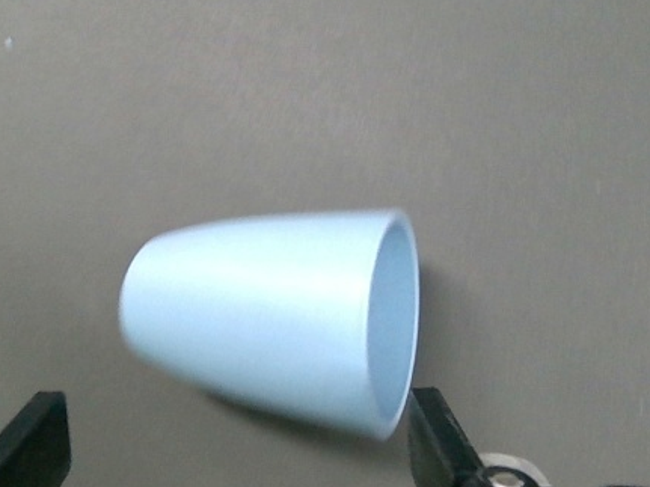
Q: Depth estimate for the surface at (50, 336), please.
A: 0.294 meters
Q: The surface at (219, 136): how much farther than the surface at (311, 232)?
A: 0.061 meters
Q: Any idea how far the cup located at (276, 315) is from the surface at (604, 326)?
A: 0.127 meters
Q: Find the depth of the cup located at (276, 315).
A: 0.208 meters
Q: what is distance of the surface at (468, 353) to the camera
A: 0.245 meters
Q: how far between the surface at (219, 136) and the surface at (50, 336)
A: 0.136 meters
